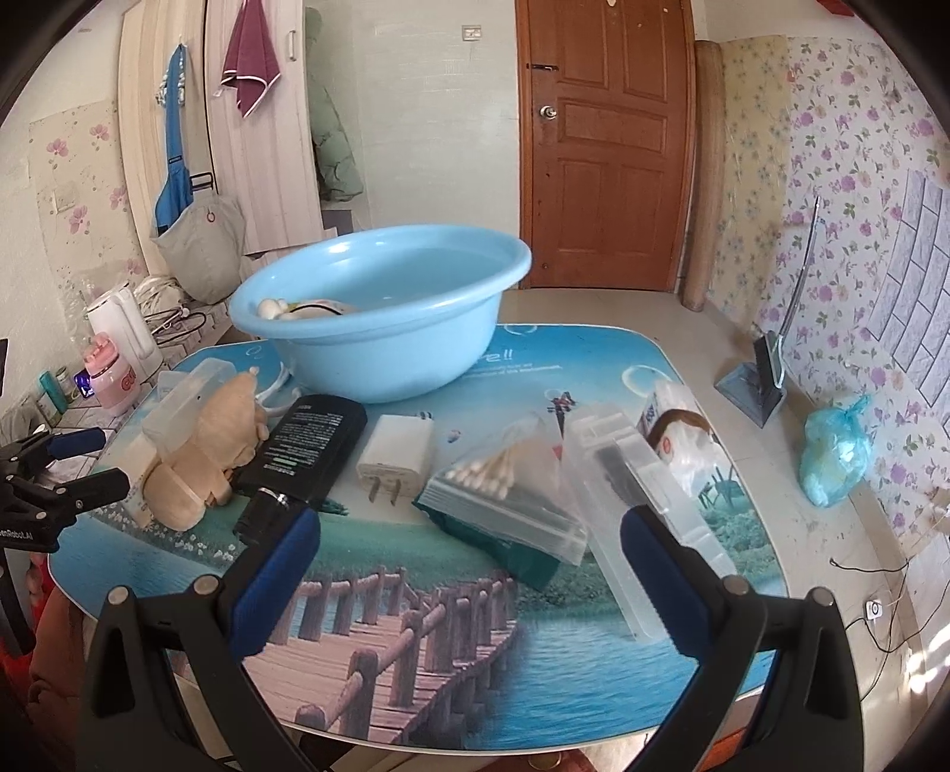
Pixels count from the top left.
What's the range from the camera to the tan plush toy @ (x=202, y=440) in millimeters?
Answer:
183
will need to grip the white charger @ (x=398, y=452), how wide is it
[millimeters]
Answer:
40
Ranking the black tube @ (x=309, y=452) and the picture-printed table @ (x=475, y=624) by distance from the camera, which comes out farther?
Answer:
black tube
